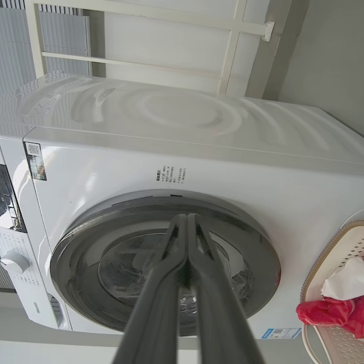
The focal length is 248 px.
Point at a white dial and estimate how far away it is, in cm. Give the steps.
Position in the image: (14, 262)
Endpoints: (5, 253), (23, 271)
Size in the image = sqrt((23 - 5)**2 + (271 - 253)**2) = 25 px
True size ~ 5.4 cm
Depth = focal length * true size / size in the image = 248 * 5.4 / 25 = 53.6 cm
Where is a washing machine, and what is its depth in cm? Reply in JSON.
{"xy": [210, 152], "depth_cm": 42.4}
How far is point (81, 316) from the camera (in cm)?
62.1
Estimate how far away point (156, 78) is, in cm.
122.9
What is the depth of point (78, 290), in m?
0.523
